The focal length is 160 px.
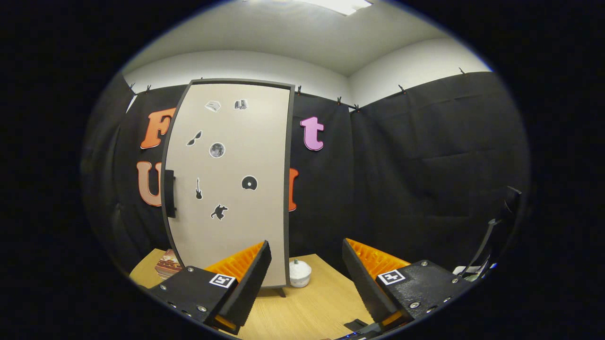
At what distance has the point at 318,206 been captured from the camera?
3.593ft

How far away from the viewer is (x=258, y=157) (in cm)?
43.5

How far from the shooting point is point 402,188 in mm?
849

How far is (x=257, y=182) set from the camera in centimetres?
43.1

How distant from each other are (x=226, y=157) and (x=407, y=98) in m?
1.223

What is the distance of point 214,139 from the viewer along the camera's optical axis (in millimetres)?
384

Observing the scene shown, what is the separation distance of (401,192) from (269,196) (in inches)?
33.82

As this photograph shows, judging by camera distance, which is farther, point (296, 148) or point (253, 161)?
point (296, 148)

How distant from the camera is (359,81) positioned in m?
1.850

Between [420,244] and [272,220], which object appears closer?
[272,220]

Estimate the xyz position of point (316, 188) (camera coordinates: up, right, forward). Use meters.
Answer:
(-0.126, 0.099, 1.102)

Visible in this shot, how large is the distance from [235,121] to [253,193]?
10.09 inches

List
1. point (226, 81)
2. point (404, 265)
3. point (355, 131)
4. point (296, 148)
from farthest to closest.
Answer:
1. point (355, 131)
2. point (296, 148)
3. point (226, 81)
4. point (404, 265)

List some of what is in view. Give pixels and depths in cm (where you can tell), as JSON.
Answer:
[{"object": "worktop", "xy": [302, 311]}, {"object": "cabinet", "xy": [227, 184], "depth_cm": 39.6}, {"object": "handle", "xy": [168, 193]}]

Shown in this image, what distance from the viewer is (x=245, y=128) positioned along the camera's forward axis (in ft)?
1.383

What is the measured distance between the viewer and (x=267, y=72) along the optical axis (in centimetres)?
146.1

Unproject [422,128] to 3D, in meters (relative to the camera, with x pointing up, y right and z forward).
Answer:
(0.329, 0.768, 0.716)

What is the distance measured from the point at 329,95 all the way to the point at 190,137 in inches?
78.28
